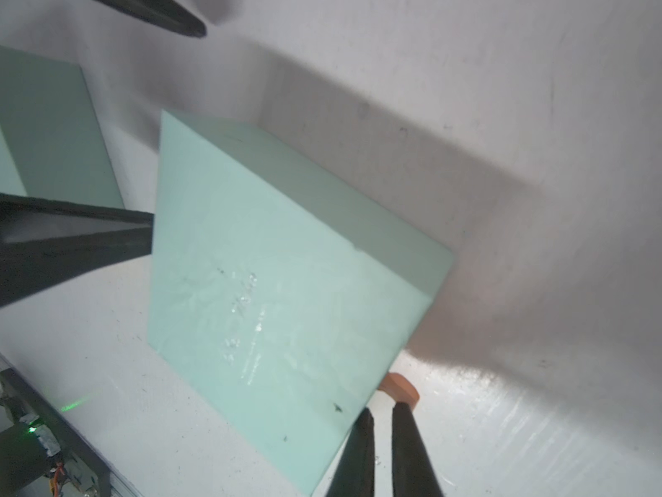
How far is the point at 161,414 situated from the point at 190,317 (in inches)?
6.33

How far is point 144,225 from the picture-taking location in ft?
0.38

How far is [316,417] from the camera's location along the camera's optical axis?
8.3cm

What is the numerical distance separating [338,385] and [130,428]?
0.828 ft

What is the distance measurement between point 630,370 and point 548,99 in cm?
7.6

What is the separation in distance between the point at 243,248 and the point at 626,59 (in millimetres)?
103

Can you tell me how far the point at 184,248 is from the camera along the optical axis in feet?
0.31

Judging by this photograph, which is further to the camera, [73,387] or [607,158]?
[73,387]

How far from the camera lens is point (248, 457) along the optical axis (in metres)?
0.17

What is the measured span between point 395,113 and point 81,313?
0.866 ft

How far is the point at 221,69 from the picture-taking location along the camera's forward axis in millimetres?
112

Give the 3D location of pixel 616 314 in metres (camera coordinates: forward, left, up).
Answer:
(0.073, -0.081, -0.017)

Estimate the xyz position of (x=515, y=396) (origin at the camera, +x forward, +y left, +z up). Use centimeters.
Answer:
(9.1, -6.4, -4.7)

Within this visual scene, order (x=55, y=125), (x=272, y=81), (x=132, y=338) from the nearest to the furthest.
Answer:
(x=272, y=81)
(x=55, y=125)
(x=132, y=338)

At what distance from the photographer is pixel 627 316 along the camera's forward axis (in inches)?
2.83

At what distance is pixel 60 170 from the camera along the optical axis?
5.92 inches

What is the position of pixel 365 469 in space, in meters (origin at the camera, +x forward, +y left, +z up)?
(0.065, -0.008, -0.048)

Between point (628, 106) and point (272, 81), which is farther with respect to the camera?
point (272, 81)

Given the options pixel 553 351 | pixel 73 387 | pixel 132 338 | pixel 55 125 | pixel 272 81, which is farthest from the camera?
pixel 73 387

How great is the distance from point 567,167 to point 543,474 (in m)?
0.10

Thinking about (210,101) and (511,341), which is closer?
(511,341)

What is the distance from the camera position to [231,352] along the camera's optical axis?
9.3 cm

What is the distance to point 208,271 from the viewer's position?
9.0 cm
